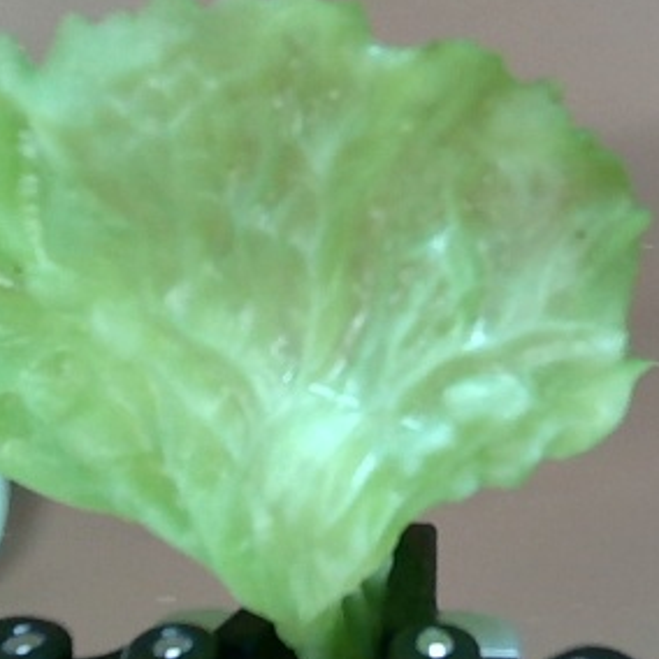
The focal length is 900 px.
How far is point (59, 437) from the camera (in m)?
0.133
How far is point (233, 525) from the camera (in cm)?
12.9
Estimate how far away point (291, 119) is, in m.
0.129
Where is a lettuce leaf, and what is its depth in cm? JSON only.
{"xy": [258, 281], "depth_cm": 12.9}
